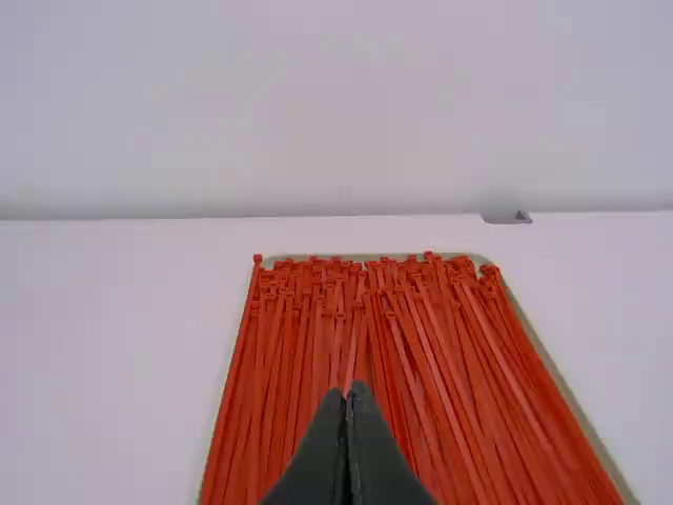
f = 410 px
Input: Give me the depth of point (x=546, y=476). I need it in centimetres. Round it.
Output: I'd say 26 cm.
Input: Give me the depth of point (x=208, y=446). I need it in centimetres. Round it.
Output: I'd say 27 cm.
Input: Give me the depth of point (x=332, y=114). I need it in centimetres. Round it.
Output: I'd say 52 cm.
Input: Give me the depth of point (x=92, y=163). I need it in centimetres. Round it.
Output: I'd say 53 cm.
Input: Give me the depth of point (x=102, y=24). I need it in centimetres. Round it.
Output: I'd say 45 cm.
